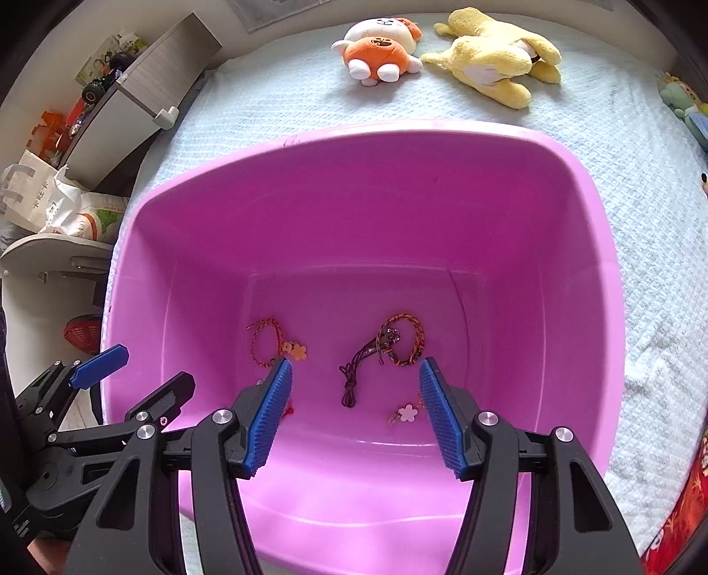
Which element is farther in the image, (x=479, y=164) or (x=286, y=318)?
(x=286, y=318)

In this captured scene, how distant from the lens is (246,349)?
329 mm

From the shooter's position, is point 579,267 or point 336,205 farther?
point 336,205

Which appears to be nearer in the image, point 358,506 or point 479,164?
point 479,164

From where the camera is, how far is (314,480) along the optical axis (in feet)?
0.64

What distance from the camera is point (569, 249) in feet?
0.37

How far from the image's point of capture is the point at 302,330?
31.4cm

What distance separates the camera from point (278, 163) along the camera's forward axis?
0.501ft

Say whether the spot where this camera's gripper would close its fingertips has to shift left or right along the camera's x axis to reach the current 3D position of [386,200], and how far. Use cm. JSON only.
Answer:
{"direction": "right", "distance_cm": 2.0}

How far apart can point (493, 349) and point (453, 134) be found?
20.8 centimetres

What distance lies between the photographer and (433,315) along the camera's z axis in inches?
10.99

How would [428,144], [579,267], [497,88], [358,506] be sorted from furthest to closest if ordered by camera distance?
1. [497,88]
2. [358,506]
3. [428,144]
4. [579,267]

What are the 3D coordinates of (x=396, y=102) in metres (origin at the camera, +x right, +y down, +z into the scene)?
(0.065, -0.316, 0.344)

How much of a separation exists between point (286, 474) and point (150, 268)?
231 mm

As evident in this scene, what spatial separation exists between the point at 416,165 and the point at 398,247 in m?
0.11

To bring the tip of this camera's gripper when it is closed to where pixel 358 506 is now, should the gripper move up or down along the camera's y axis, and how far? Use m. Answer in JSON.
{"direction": "down", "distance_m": 0.112}

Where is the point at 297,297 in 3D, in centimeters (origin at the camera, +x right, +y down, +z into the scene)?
(-6.9, -0.6, 32.2)

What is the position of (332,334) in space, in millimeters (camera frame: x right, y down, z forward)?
(-26, 36, 303)

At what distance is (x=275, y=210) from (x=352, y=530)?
0.24 m

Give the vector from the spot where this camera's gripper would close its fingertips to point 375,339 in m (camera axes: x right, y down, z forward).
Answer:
(0.020, 0.003, 0.160)

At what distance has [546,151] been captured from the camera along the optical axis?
102mm

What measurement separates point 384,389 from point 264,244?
19.8 centimetres

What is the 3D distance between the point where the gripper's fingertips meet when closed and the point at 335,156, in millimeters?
125

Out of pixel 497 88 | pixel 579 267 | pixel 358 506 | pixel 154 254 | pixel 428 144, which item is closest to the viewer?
pixel 579 267

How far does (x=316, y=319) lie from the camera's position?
0.31 metres

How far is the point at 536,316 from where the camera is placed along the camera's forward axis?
0.515ft

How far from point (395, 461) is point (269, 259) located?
270 mm
